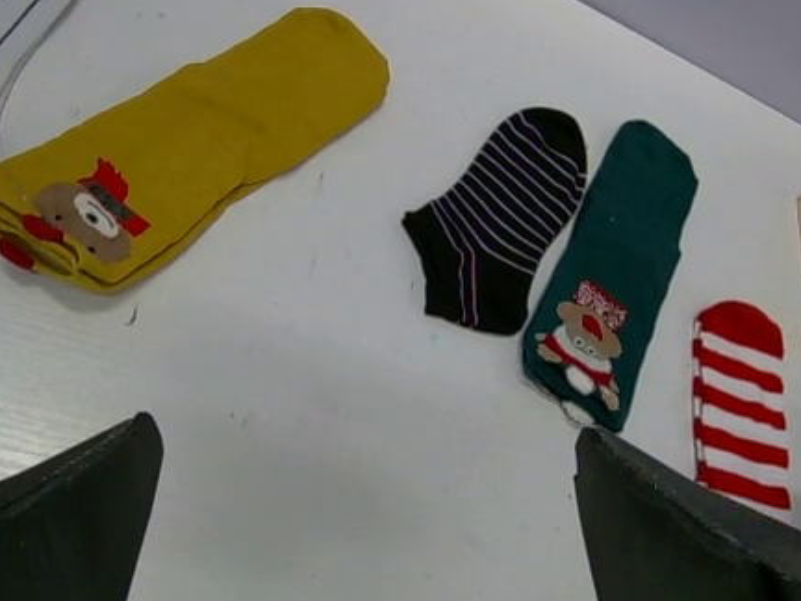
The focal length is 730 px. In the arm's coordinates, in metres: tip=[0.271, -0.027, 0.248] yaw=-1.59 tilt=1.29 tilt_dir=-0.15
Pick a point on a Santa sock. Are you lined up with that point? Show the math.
Santa sock: at (588, 334)
Going straight down, the gripper lands at: (178, 551)
Gap right in the picture ~ 0.245 m
Gap up in the picture ~ 0.153 m
Picture right, in the arm's axes = (cos(yaw), sin(yaw)) = (cos(-1.59), sin(-1.59)) = (-0.019, -1.000)
Picture up, in the arm's axes = (-sin(yaw), cos(yaw)) = (1.000, -0.019)
Move = gap right * picture right + gap up * picture up = 0.245 * (-0.019, -1.000) + 0.153 * (1.000, -0.019) = (0.148, -0.248) m
New position = tip + move = (0.271, -0.027) + (0.148, -0.248) = (0.419, -0.275) m
Length of the move = sqrt(0.148**2 + (-0.248)**2) = 0.289 m
Lined up (within 0.02 m)? 0.289 >= 0.02, so no
